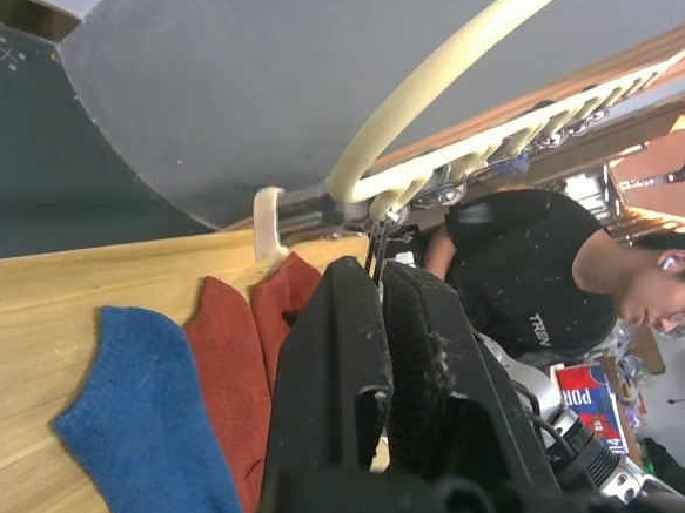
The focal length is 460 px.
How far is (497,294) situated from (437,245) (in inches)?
6.30

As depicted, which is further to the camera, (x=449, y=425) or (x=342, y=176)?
(x=342, y=176)

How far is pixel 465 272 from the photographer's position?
0.99 metres

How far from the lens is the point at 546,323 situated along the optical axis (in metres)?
0.97

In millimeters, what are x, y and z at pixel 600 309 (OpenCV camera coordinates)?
(533, 109, 951)

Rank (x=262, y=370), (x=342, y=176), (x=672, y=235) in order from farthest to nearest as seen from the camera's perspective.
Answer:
(x=672, y=235) > (x=262, y=370) > (x=342, y=176)

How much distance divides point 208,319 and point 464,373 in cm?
30.5

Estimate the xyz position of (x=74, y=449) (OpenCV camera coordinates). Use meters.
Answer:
(-0.160, 0.115, 0.272)

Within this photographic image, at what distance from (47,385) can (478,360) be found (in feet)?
0.96

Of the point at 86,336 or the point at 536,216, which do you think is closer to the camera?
the point at 86,336

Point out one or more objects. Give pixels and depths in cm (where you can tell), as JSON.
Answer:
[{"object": "metal clip", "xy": [380, 235]}, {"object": "black shirt", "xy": [524, 284], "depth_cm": 96.2}]

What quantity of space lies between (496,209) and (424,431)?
97.5 cm

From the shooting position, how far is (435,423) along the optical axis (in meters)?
0.06

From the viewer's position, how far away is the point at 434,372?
65mm

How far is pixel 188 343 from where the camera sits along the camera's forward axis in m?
0.32

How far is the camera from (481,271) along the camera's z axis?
97.8 centimetres

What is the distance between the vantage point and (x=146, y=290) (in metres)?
0.32

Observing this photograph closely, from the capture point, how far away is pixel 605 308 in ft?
3.12
